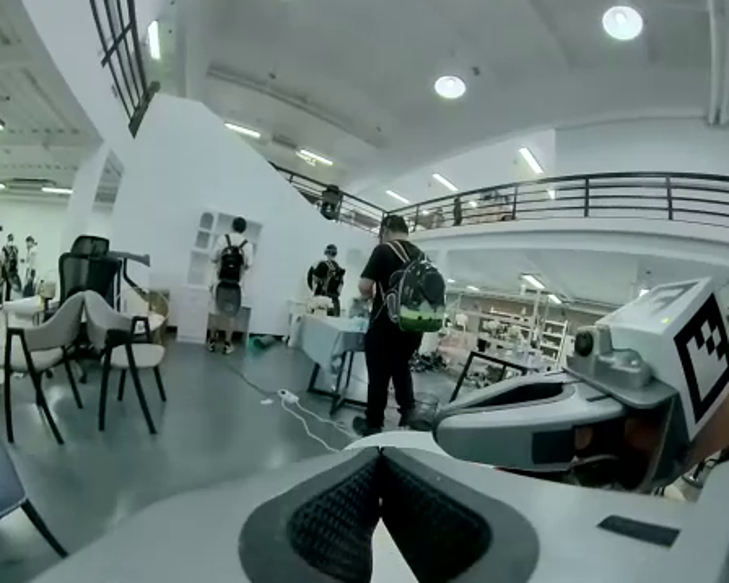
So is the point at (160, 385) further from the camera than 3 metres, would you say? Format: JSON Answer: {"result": false}
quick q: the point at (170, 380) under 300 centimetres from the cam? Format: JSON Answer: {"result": true}
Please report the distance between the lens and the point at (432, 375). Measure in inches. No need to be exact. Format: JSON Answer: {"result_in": 159}
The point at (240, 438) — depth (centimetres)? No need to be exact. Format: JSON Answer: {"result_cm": 138}
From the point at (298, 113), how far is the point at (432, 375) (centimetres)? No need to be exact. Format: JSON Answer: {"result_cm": 827}
